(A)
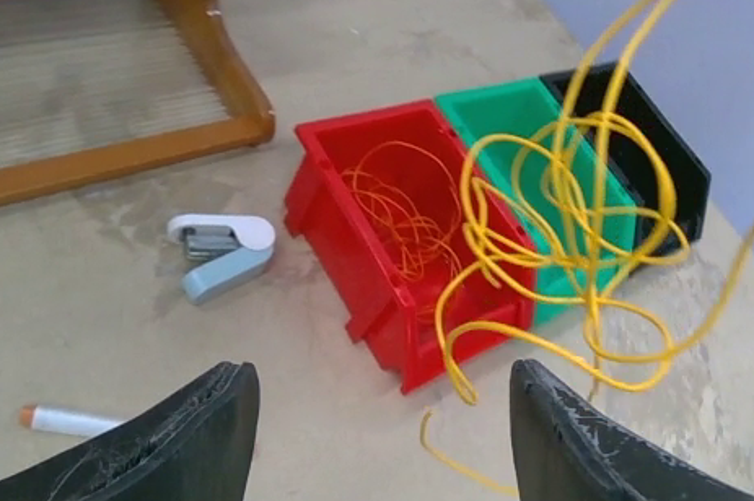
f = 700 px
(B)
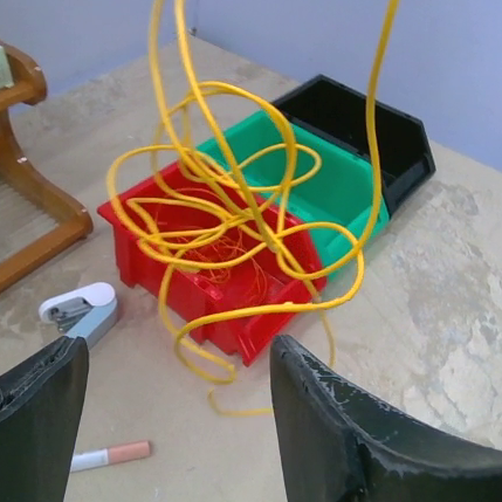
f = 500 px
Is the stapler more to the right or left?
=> left
